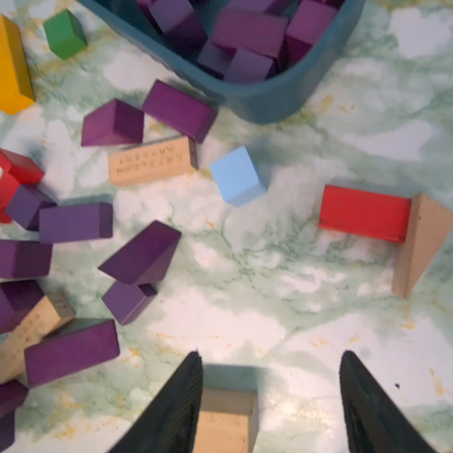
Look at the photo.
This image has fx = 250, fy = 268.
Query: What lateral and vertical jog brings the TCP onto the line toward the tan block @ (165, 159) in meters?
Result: left by 0.084, then up by 0.037
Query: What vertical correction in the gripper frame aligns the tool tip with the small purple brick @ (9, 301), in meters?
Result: down by 0.054
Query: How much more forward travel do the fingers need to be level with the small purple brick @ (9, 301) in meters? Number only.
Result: 0.088
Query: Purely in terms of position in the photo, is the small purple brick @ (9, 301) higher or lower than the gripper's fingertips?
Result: higher
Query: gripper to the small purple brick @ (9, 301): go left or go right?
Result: left
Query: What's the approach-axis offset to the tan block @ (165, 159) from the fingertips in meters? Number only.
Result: 0.146
